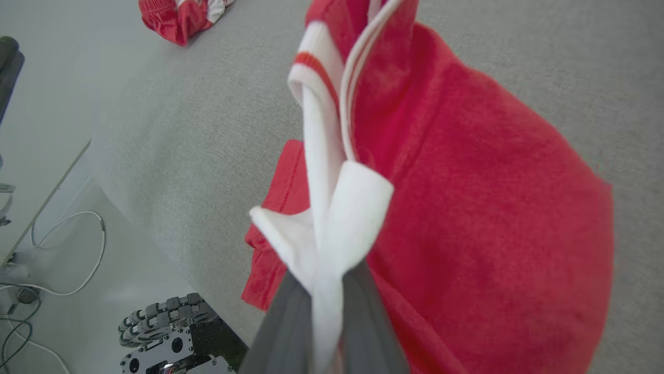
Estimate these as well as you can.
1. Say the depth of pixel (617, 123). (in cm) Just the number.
16.2
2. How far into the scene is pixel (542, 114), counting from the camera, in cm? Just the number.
17.8
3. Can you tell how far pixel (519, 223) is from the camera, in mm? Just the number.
158
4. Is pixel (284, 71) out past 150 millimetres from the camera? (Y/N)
Y
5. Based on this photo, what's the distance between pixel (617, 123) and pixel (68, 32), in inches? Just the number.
44.7
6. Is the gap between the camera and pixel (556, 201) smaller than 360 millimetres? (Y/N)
Y
